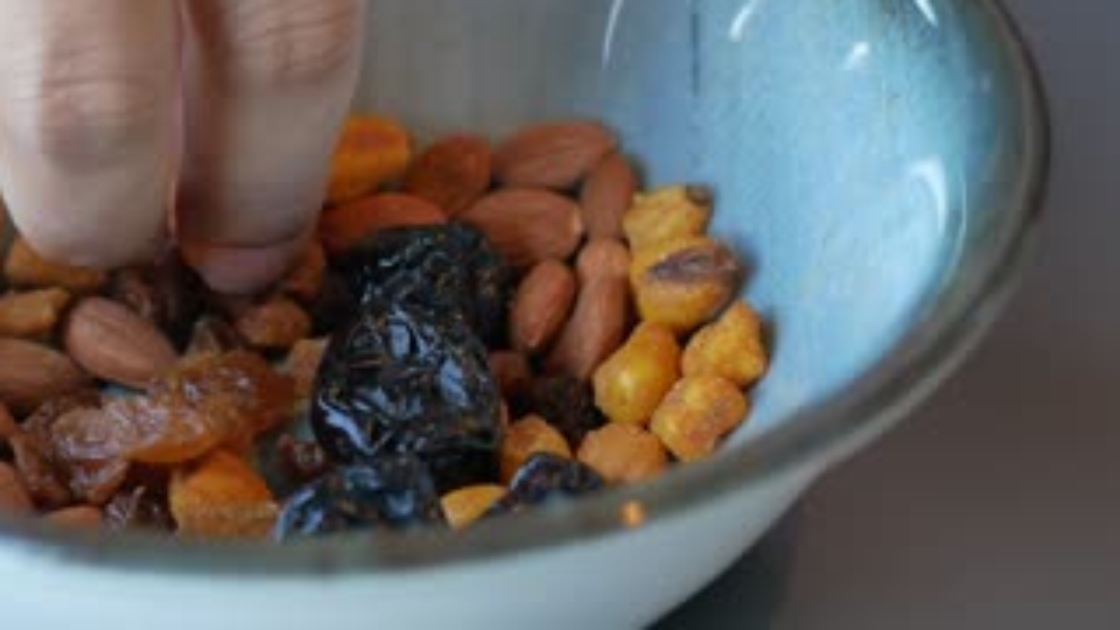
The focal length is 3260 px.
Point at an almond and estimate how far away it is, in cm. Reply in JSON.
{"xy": [15, 369], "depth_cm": 42.6}
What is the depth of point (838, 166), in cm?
41.2
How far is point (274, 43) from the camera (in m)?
0.37
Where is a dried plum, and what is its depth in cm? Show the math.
Pixel: (362, 498)
Endpoints: (278, 519), (435, 488)
Size in pixels = sqrt((435 - 278)^2 + (519 - 488)^2) = 160 px
Real size ≈ 1.8 cm
Distance = focal length * real size / size in pixels = 3260 * 1.8 / 160 = 36.7 cm
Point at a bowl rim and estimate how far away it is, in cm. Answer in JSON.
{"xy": [334, 554], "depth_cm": 32.0}
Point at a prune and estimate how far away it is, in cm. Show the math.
Pixel: (414, 358)
Endpoints: (404, 453), (428, 229)
Size in pixels = sqrt((428 - 404)^2 + (453 - 229)^2) = 225 px
Real size ≈ 2.8 cm
Distance = focal length * real size / size in pixels = 3260 * 2.8 / 225 = 40.6 cm
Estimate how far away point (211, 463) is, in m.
0.40
